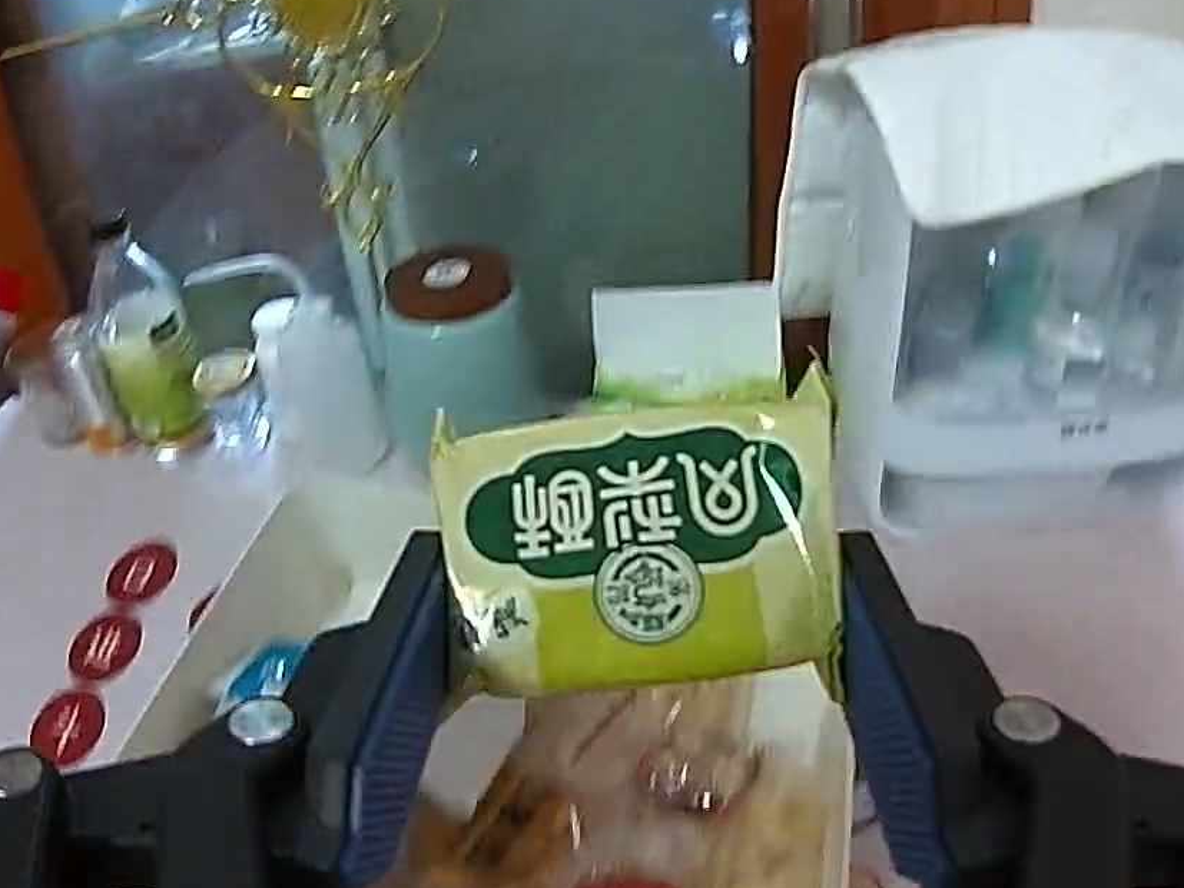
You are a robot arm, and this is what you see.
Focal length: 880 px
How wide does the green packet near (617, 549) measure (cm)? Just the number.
3.6
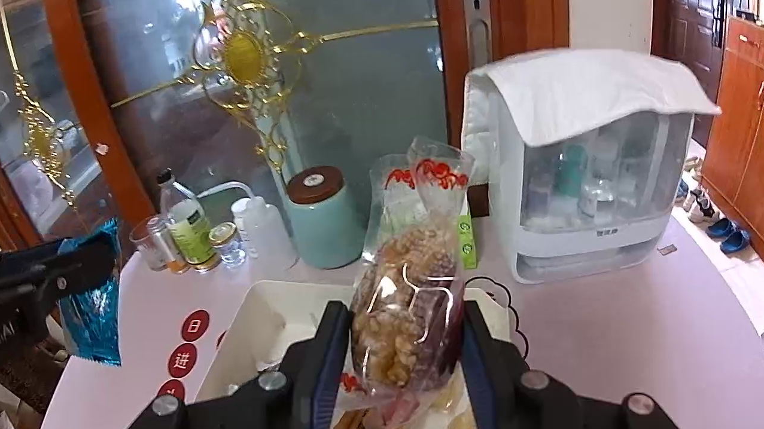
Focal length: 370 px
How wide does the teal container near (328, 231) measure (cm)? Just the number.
10.3
